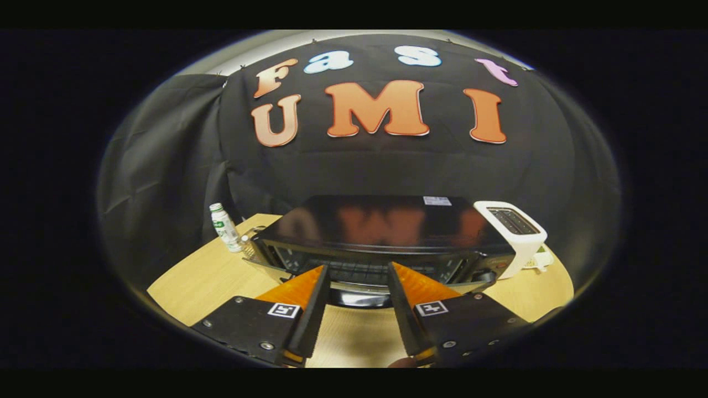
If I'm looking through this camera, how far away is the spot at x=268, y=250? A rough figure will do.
~0.34 meters

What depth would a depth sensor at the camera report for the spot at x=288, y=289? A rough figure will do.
~0.11 meters

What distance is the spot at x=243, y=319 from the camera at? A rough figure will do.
~0.06 meters

